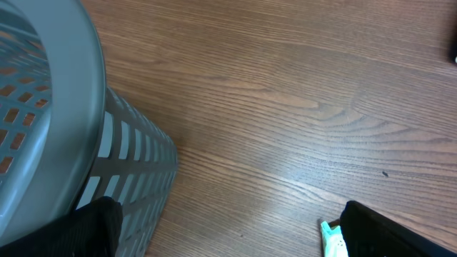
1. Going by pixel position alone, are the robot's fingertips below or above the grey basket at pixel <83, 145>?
The robot's fingertips appear below the grey basket at pixel <83, 145> in the picture.
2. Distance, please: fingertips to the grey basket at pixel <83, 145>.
Estimated at 5.9 cm.
